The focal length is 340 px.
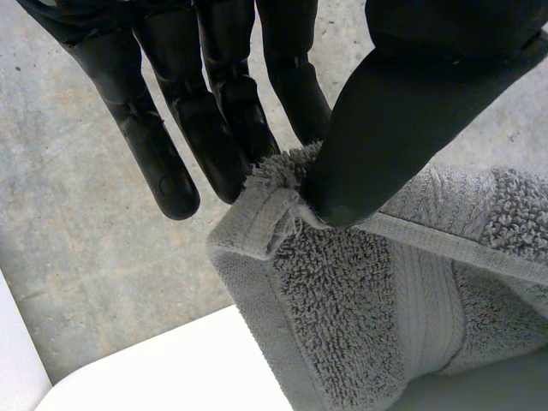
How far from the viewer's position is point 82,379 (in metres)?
0.485

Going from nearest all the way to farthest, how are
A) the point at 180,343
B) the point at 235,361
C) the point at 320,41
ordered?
the point at 235,361 < the point at 180,343 < the point at 320,41

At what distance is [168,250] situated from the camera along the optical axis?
0.566 metres

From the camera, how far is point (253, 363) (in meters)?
0.378

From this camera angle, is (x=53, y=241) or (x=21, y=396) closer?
(x=21, y=396)

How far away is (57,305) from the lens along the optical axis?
1.737 feet

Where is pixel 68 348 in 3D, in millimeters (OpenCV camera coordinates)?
(-332, 224, 534)

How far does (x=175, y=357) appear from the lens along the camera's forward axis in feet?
1.501

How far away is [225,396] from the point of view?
1.098 feet

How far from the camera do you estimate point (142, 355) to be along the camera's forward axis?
0.498m

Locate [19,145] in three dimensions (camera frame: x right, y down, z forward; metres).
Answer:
(-0.391, -0.096, 0.509)

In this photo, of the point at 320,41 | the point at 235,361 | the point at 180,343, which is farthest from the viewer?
the point at 320,41

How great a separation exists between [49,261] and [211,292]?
0.261m

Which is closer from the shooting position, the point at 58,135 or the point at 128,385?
the point at 128,385

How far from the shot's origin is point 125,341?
1.814 ft

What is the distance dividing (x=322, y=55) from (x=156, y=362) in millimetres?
576

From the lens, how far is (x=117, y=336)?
21.69 inches

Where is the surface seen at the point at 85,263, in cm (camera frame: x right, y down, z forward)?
(-30.5, 8.8, 53.6)

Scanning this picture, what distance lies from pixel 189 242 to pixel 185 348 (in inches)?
6.78

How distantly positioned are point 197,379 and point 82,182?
0.355 m

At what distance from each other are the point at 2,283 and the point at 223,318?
1.078ft

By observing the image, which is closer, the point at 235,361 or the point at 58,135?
the point at 235,361

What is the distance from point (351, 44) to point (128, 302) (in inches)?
23.95
